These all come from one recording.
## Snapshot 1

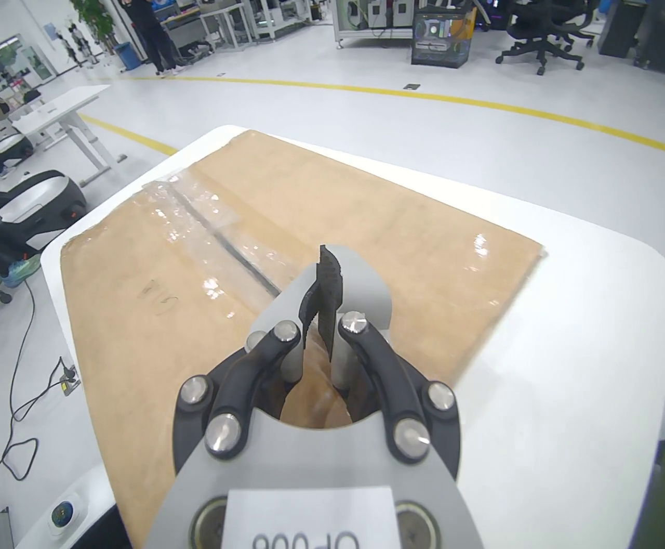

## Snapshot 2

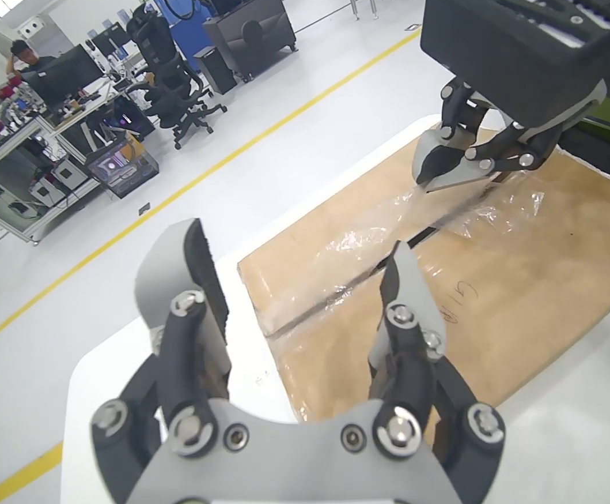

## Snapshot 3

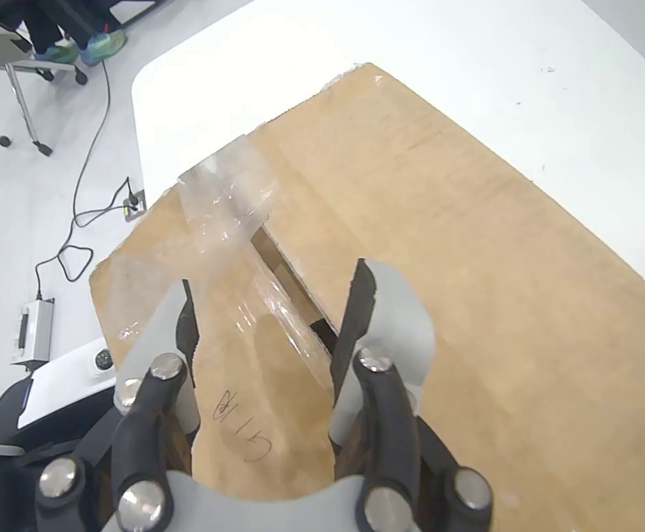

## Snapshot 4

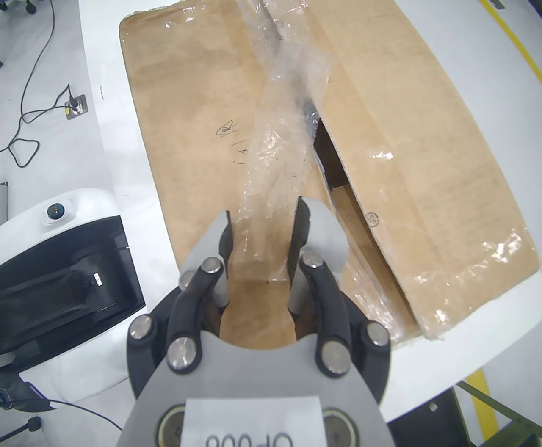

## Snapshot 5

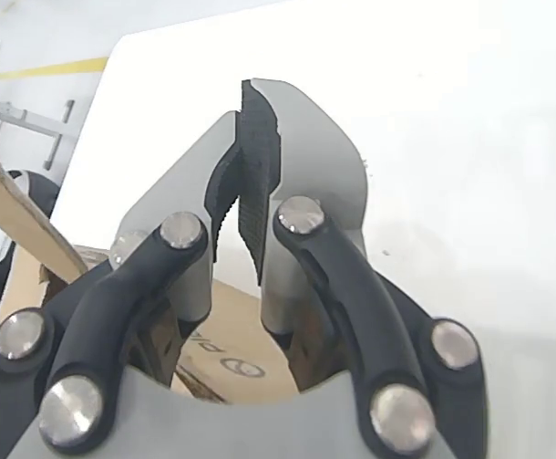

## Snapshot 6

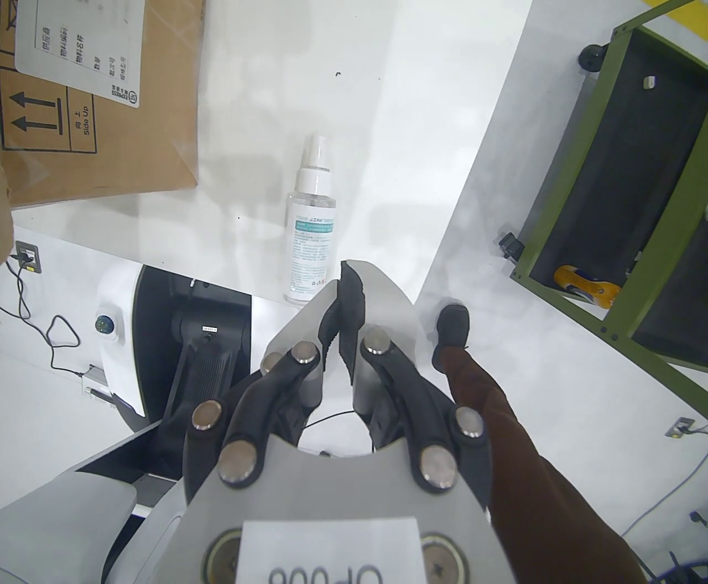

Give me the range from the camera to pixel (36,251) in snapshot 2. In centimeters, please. Pixel (36,251) in snapshot 2 sits about 266 cm away.
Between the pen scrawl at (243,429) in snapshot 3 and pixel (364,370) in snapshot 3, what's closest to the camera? It's pixel (364,370) in snapshot 3.
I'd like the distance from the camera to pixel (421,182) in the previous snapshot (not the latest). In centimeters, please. Estimated at 29 cm.
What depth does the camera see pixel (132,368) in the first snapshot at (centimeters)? 14 cm or so.
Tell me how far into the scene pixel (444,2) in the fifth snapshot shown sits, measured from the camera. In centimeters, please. It's about 29 cm away.
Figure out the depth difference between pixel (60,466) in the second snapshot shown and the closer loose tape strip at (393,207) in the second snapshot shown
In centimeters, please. About 83 cm.
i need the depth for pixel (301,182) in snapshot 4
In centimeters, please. 14 cm.
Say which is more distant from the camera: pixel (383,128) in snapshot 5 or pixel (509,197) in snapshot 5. It's pixel (383,128) in snapshot 5.
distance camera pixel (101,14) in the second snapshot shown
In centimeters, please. About 404 cm.
